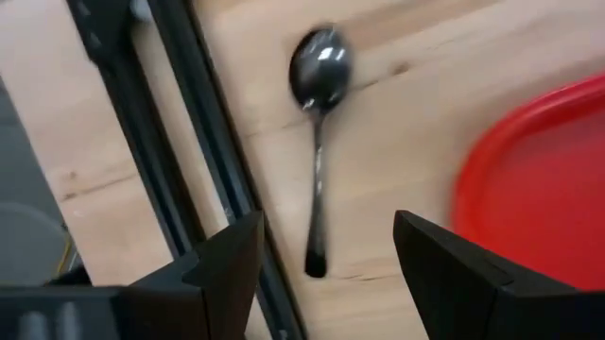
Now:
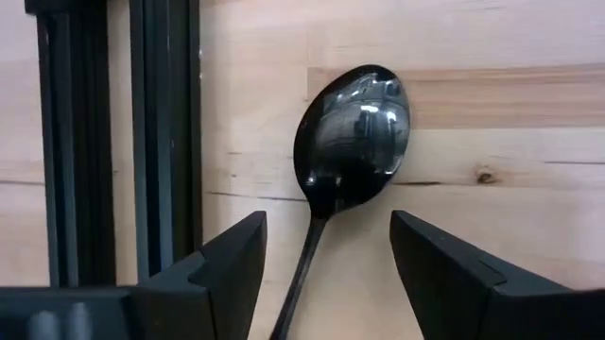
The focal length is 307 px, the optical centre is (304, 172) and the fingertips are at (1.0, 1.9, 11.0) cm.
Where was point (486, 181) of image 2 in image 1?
[401, 71]
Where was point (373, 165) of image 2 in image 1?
[336, 84]
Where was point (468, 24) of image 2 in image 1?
out of view
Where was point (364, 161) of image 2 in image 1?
[330, 83]
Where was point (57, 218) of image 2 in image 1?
[156, 193]
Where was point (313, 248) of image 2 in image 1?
[319, 149]
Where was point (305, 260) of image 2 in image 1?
[317, 157]
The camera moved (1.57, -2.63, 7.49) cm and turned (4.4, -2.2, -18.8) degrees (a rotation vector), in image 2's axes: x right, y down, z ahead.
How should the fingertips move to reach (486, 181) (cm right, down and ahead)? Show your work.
In image 1: (401, 71)
Lens distortion: small
Without the rotation = (401, 71) rotated by (-4.4, 2.2, 18.8) degrees = (436, 133)
Parallax in x = 436 - 486 = -50 px
Pixels from centre = 436 - 304 = 132 px
Depth = (focal length * move right - pixels from centre * move ahead) / parallax = (307 * 1.57 - 132 * 7.49) / (-50) = (481.99 - 988.68) / (-50) = -506.69 / (-50) = 10.1 cm
Right of the camera = (x - centre x) * depth / focal length = (486 - 304) * 10.1 / 307 = 6.0 cm
Down from the camera = (y - centre y) * depth / focal length = (181 - 172) * 10.1 / 307 = 0.3 cm
From the fingertips = (right, down, depth) - fingertips = (6.0, 0.3, 10.1) - (1.0, 1.9, 11.0) = (5.0, -1.6, -0.9) cm
Between the fingers? no
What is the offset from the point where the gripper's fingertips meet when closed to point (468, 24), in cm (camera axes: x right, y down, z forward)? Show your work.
In image 1: out of view, so can't triangulate
Depth by eye ≈ 10.1 cm
Right of the camera = (x - centre x) * depth / focal length = (468 - 304) * 10.1 / 307 = 5.4 cm
Down from the camera = (y - centre y) * depth / focal length = (24 - 172) * 10.1 / 307 = -4.9 cm
From the fingertips = (right, down, depth) - fingertips = (5.4, -4.9, 10.1) - (1.0, 1.9, 11.0) = (4.4, -6.8, -0.9) cm
Between the fingers? no
